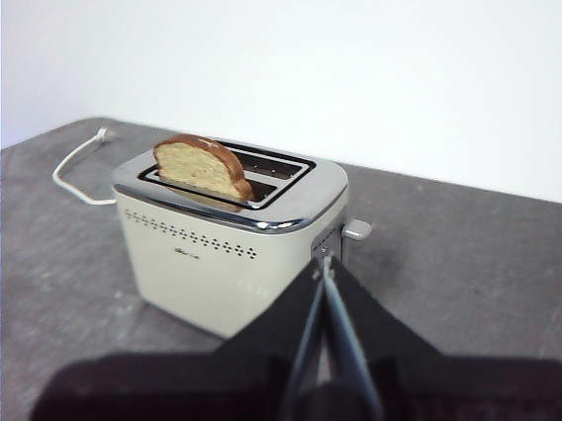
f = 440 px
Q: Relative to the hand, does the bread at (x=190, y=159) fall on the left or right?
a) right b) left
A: b
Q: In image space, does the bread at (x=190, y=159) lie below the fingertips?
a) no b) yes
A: a
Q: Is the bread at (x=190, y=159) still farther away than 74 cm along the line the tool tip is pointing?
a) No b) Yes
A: a
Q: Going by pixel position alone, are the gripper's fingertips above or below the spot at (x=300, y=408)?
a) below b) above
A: b
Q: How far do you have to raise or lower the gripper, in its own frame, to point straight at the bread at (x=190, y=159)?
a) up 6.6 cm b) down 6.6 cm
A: b
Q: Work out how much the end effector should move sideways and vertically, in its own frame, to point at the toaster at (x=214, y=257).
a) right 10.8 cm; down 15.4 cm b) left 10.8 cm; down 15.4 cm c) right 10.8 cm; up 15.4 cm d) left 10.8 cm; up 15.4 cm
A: b
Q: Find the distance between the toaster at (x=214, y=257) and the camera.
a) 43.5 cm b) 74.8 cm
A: a
